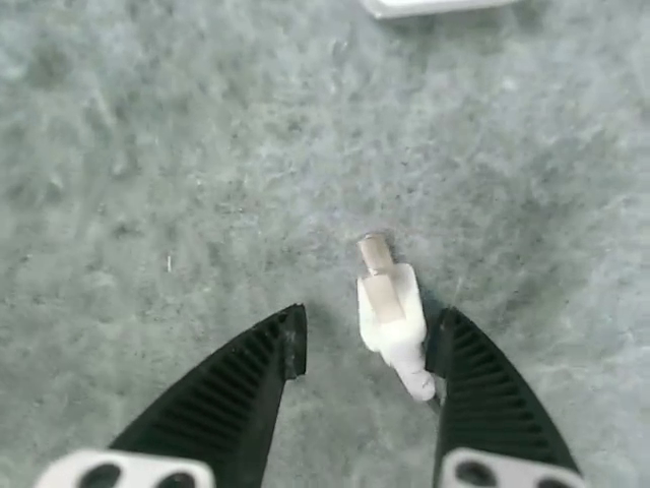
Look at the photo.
Next, the distance between the white two-prong plug @ (x=390, y=310) and the surface at (x=371, y=363).
~2.8 cm

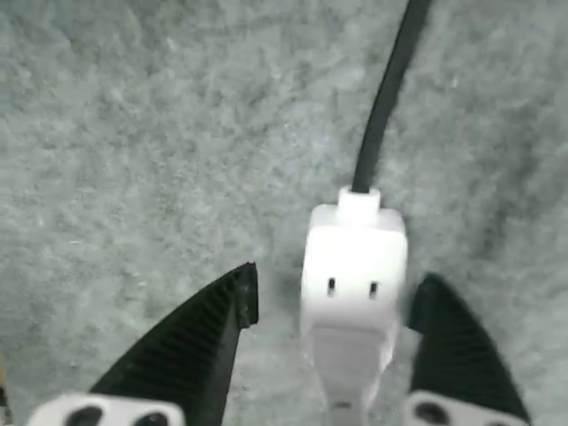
Next, the distance between the white outlet socket @ (x=355, y=257) and the surface at (x=78, y=137).
~9.2 cm

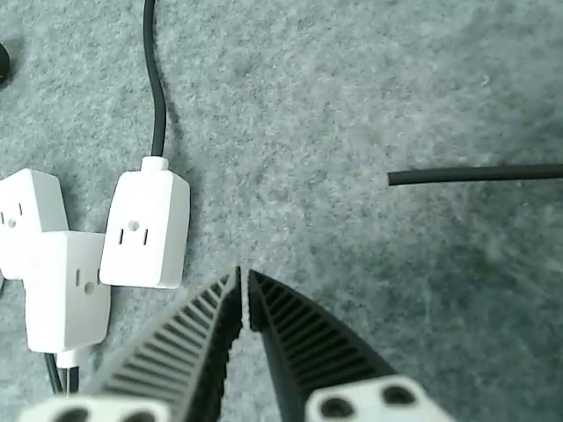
Next, the distance between the dark lead @ (x=157, y=79) and the surface at (x=354, y=312).
~15.0 cm

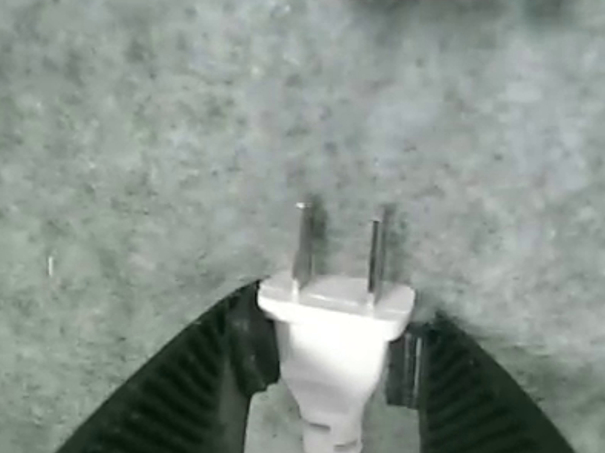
Next, the distance between the surface at (x=571, y=5) and the white two-prong plug @ (x=332, y=314).
~5.6 cm

